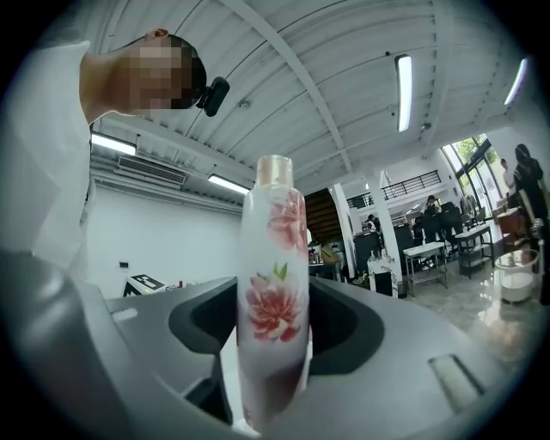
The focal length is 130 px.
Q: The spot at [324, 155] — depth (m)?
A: 2.38 m
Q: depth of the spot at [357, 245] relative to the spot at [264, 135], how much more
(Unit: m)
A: 0.80 m
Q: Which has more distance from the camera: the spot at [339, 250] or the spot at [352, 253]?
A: The spot at [339, 250]
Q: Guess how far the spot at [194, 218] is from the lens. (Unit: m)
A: 2.97 m
